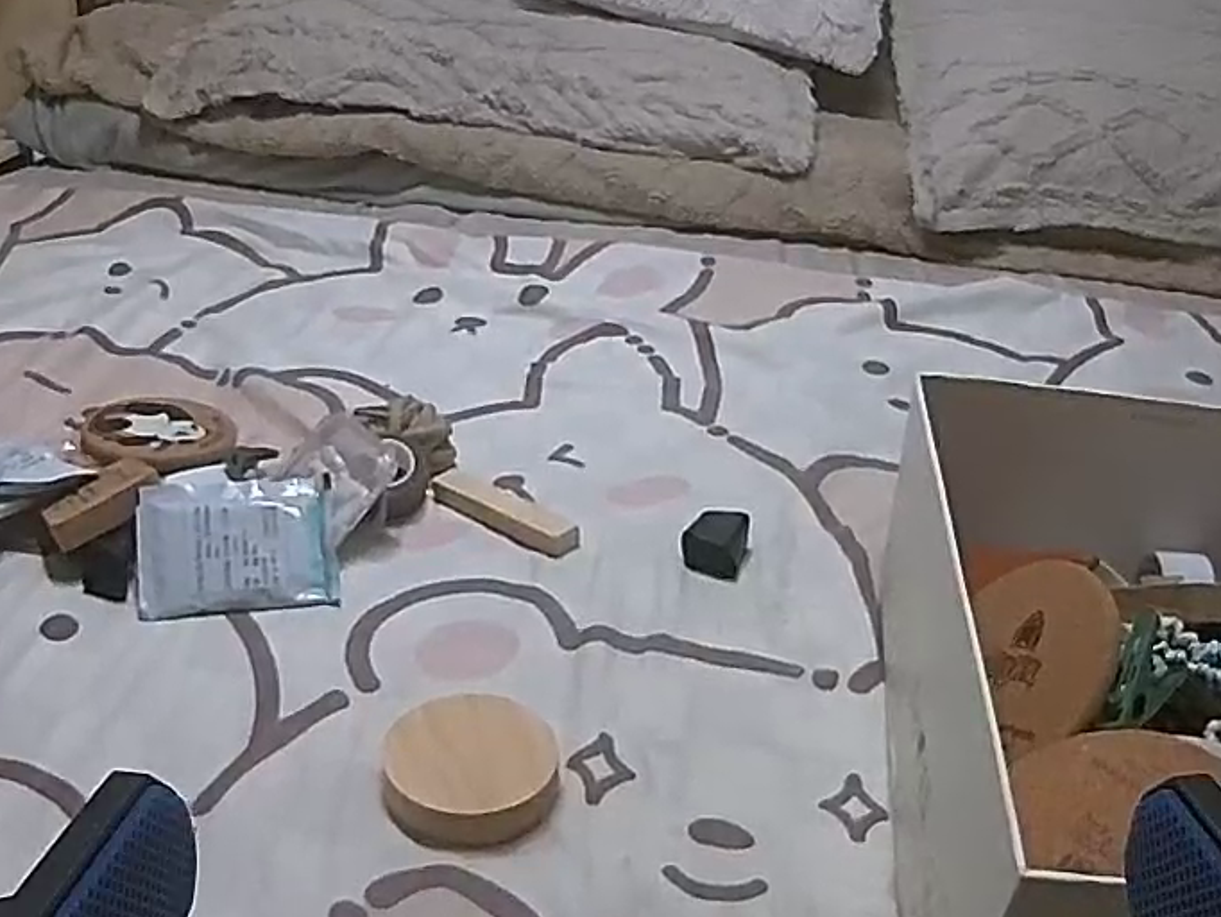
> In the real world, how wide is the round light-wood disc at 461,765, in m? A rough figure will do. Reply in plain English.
The width of the round light-wood disc at 461,765 is 0.06 metres.
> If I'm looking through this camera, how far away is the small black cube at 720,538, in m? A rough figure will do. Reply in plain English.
From the viewpoint of this photo, the small black cube at 720,538 is 0.54 metres away.
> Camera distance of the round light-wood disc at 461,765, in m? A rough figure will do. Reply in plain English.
The camera sees the round light-wood disc at 461,765 at a depth of 0.39 metres.
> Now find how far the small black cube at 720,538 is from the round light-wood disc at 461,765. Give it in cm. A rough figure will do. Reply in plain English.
The distance of the round light-wood disc at 461,765 from the small black cube at 720,538 is about 19 centimetres.
